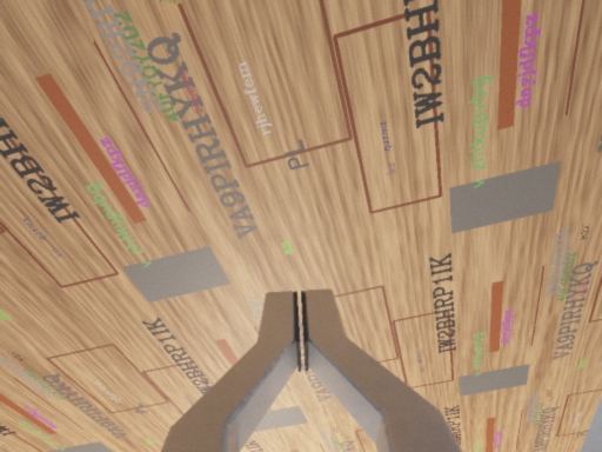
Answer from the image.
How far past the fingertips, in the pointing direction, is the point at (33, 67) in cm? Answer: Roughly 12.3 centimetres ahead of the tips.
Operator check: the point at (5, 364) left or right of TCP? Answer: The point at (5, 364)? left.
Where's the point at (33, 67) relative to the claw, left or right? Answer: I'm going with left.
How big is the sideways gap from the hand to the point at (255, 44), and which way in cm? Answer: Estimate: 1.6 centimetres left.
